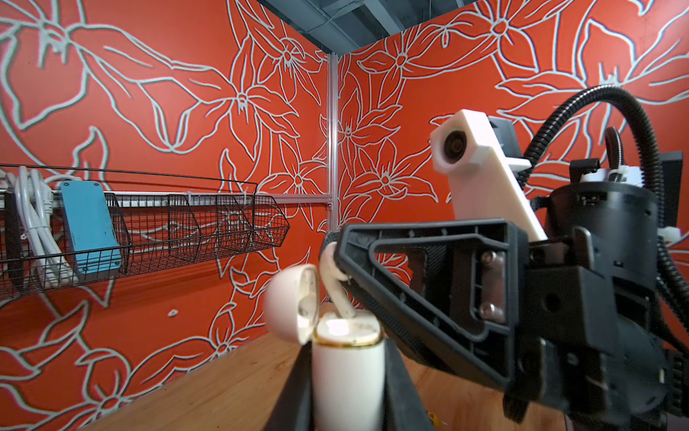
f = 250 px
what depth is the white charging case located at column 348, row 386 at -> 67 mm
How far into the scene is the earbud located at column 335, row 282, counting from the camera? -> 111 mm
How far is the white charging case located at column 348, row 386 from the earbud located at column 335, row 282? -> 46 mm
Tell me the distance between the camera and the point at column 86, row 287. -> 494 mm
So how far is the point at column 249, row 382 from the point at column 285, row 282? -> 637 mm
